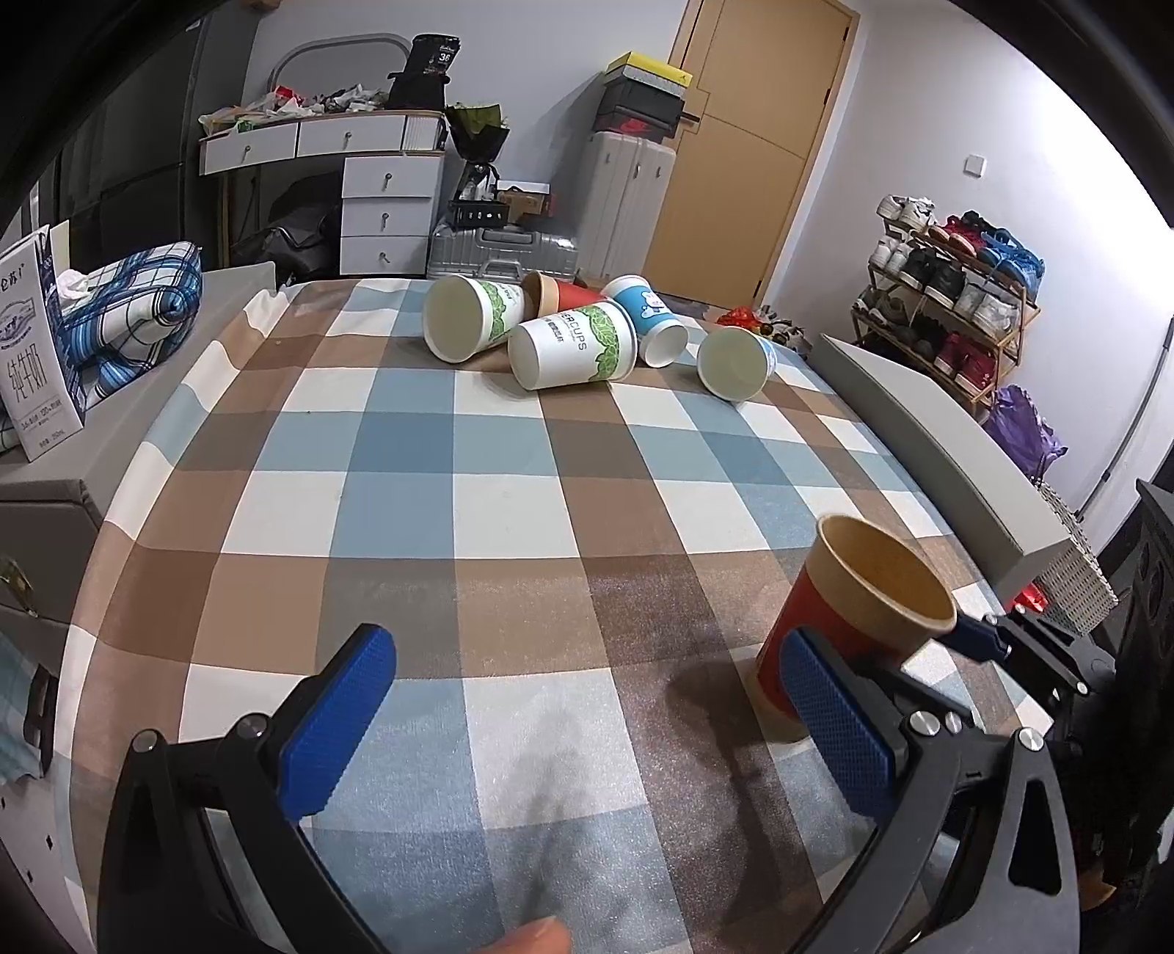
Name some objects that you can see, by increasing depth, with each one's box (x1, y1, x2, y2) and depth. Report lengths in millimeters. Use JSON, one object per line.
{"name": "white green paper cup", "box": [508, 300, 637, 390], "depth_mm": 321}
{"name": "white green paper cup", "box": [423, 275, 526, 363], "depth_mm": 322}
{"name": "white green paper cup", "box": [696, 326, 778, 403], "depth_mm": 397}
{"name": "blue white paper cup", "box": [600, 275, 688, 368], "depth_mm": 402}
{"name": "shoe", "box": [897, 198, 934, 232], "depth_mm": 1027}
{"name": "shoe", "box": [933, 333, 969, 377], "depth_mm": 1035}
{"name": "shoe", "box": [897, 248, 938, 291], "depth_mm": 1043}
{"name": "white drawer desk", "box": [200, 111, 444, 276], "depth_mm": 1099}
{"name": "silver suitcase", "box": [426, 222, 577, 283], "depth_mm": 1240}

